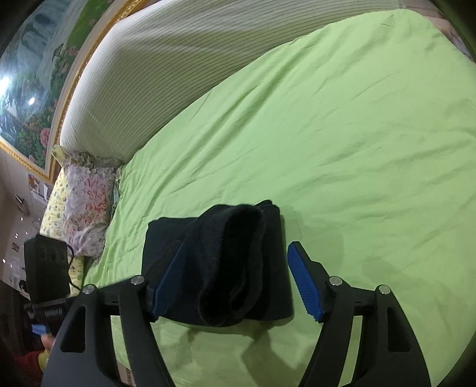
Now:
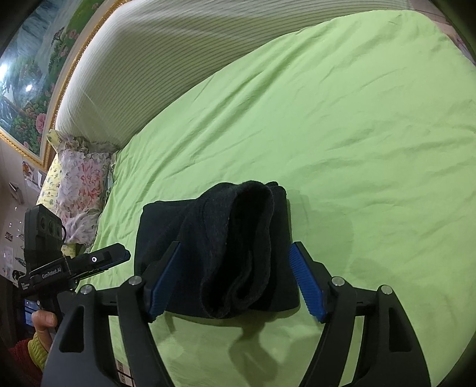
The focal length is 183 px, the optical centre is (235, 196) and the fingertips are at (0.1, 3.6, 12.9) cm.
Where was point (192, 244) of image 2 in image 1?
[191, 260]
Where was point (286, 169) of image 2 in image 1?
[280, 186]
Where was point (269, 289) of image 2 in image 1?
[264, 301]
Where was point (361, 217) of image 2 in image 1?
[352, 231]
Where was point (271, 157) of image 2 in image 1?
[266, 175]
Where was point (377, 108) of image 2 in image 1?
[369, 118]
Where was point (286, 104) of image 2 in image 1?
[281, 119]
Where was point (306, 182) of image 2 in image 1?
[299, 199]
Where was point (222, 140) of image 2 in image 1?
[220, 157]
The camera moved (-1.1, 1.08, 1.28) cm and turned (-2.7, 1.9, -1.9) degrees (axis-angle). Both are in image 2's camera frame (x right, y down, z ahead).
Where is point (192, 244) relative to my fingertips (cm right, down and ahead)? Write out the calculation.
Same point in image 1: (191, 260)
Lens distortion: small
With the camera's turn undone = (191, 260) rotated by (2.7, -1.9, 1.9) degrees = (183, 249)
Shift in x = 183 - 192 = -9 px, too small to triangulate
Estimated depth ~ 16.5 cm
Right of the camera ~ -4.0 cm
Down from the camera ~ 4.6 cm
Offset = (right, down, depth) - fingertips = (-4.0, 4.6, 16.5) - (0.1, 3.6, 12.9) = (-4.1, 1.0, 3.6) cm
Between the fingers? no
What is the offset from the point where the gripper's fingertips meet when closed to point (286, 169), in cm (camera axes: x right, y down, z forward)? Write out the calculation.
Same point in image 1: (280, 186)
Lens distortion: small
With the camera's turn undone = (280, 186) rotated by (2.7, -1.9, 1.9) degrees = (274, 179)
Shift in x = 274 - 286 = -12 px
Pixels from centre = 274 - 235 = 39 px
Depth = (focal length * move right - pixels from centre * move ahead) / shift = (183 * (-1.1) - 39 * 1.28) / (-12) = (-201.3 - 49.92) / (-12) = -251.22 / (-12) = 20.9 cm
Right of the camera ~ 6.1 cm
Down from the camera ~ -3.2 cm
Offset = (right, down, depth) - fingertips = (6.1, -3.2, 20.9) - (0.1, 3.6, 12.9) = (6.0, -6.8, 8.0) cm
Between the fingers? no
